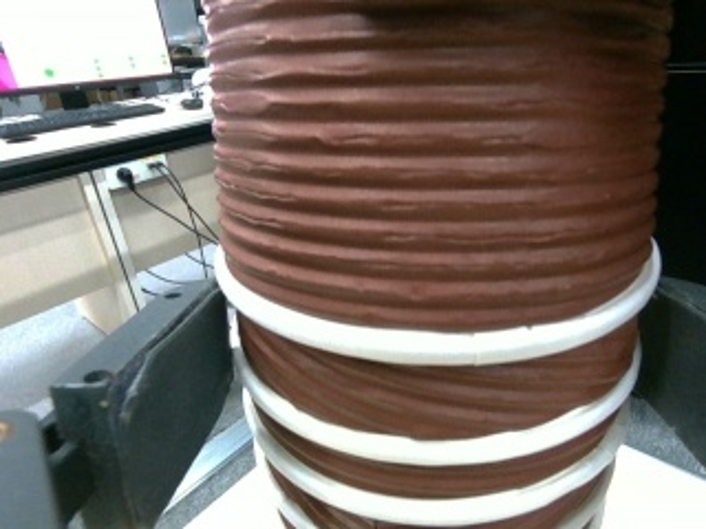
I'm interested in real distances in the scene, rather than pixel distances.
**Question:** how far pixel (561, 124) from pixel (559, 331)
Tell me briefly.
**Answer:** About 25 mm apart.

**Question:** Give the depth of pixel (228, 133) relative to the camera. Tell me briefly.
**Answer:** Around 66 mm.

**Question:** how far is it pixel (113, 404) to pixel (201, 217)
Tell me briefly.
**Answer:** Approximately 1535 mm.

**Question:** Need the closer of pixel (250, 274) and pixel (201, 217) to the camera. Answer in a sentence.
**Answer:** Pretty sure it's pixel (250, 274).

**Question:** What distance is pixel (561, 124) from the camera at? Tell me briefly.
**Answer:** Somewhere near 52 mm.

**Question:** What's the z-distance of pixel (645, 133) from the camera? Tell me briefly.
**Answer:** About 59 mm.

